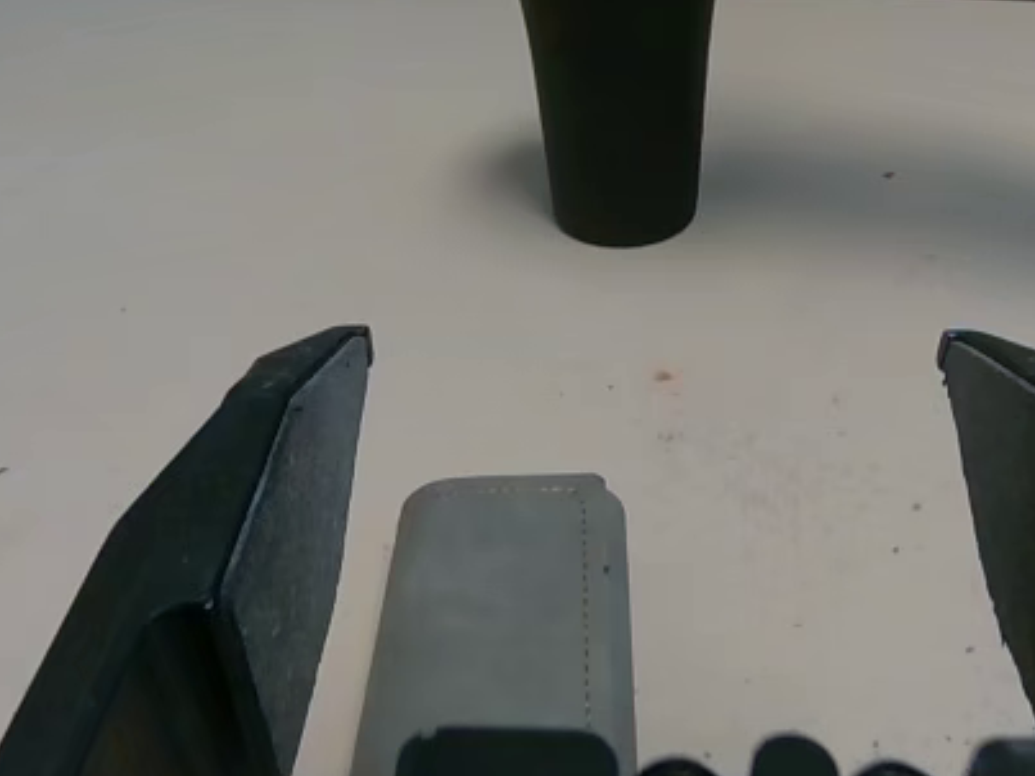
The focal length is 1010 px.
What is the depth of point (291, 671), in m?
0.089
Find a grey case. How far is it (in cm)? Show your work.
Location: (504, 602)
Edge pixels: (371, 673), (630, 673)
Span in the image = 630 - 371 = 259 px
Actual span ≈ 5.7 cm
Depth = focal length * actual span / span in the image = 1010 * 5.7 / 259 = 22.2 cm
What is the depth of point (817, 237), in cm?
40.0
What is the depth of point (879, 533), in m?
0.271
